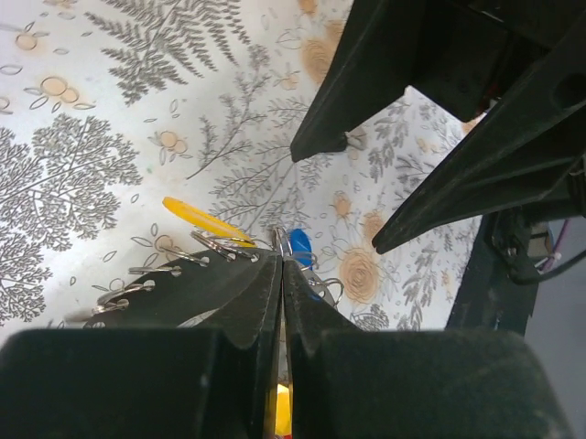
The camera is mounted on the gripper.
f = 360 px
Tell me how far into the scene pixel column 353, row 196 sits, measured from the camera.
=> About 28.4 centimeters.
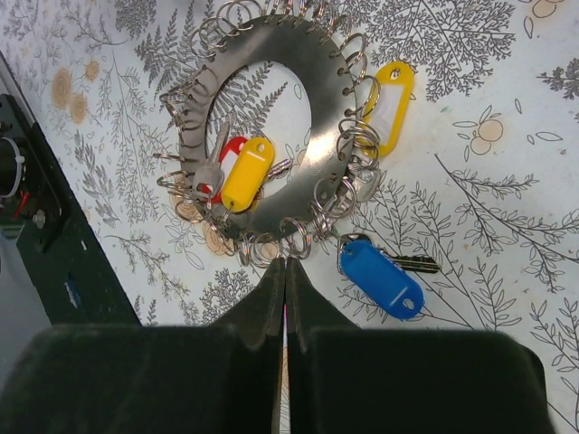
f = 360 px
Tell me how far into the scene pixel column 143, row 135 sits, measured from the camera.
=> About 28.6 centimeters.
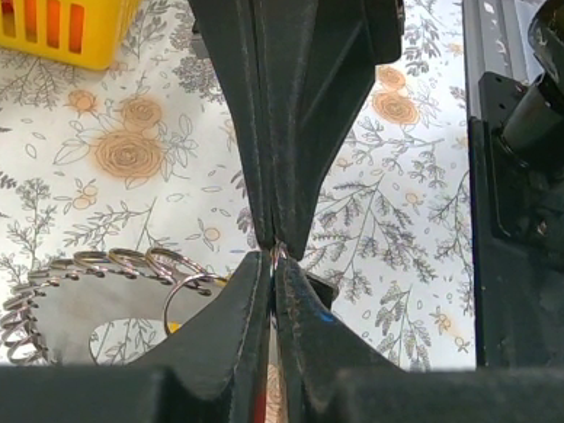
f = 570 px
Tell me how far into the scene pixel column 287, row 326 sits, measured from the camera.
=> About 9.5 centimeters.
